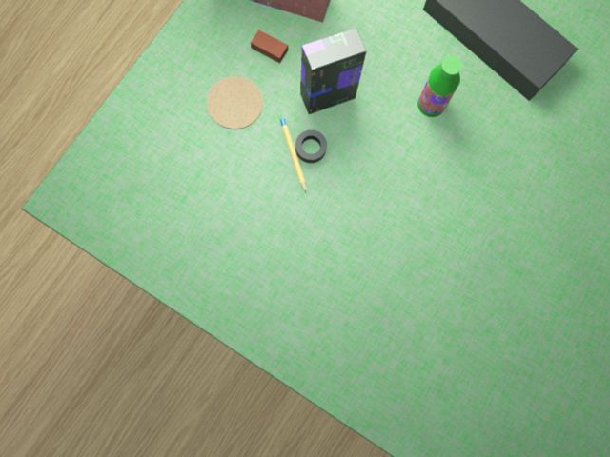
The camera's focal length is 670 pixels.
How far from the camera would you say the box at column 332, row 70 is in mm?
~1007 mm

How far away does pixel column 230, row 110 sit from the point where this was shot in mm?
~1139 mm

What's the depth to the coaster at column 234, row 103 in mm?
~1142 mm

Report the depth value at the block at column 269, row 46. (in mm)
~1148 mm

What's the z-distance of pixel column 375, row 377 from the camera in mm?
~1052 mm

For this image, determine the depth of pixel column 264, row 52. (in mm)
~1157 mm

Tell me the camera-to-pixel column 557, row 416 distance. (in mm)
~1045 mm

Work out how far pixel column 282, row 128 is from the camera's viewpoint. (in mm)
~1132 mm

